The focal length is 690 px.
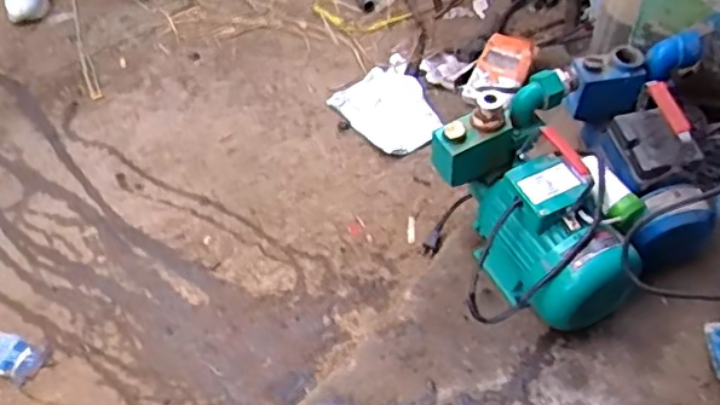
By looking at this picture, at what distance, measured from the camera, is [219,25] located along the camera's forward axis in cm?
174.9

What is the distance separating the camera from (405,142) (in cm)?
132.2

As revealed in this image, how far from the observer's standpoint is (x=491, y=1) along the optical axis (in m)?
1.700

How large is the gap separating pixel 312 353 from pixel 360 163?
422mm

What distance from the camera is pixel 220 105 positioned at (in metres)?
1.528

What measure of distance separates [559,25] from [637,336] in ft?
2.890

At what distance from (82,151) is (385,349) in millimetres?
900

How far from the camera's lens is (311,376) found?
1.020 metres

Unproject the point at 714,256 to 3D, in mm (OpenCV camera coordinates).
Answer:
(469, 75, 907)

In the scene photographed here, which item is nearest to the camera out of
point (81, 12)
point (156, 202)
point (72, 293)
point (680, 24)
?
point (680, 24)

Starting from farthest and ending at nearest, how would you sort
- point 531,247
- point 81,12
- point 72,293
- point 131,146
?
point 81,12, point 131,146, point 72,293, point 531,247

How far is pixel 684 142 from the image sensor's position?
86.3 cm

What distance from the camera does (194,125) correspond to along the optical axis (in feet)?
4.895

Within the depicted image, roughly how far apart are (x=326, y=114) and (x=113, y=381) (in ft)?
2.249

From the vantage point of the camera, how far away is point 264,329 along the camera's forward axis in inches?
42.77

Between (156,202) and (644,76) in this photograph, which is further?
(156,202)

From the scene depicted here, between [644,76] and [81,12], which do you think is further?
[81,12]

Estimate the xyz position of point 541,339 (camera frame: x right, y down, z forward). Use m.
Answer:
(0.243, 0.186, 0.903)

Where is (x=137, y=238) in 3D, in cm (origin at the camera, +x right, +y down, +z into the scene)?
(-41.3, 7.2, 127.4)

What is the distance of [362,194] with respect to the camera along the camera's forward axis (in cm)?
127.0

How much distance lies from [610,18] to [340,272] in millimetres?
573

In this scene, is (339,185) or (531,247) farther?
(339,185)

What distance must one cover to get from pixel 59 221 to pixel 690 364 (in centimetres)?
112.2
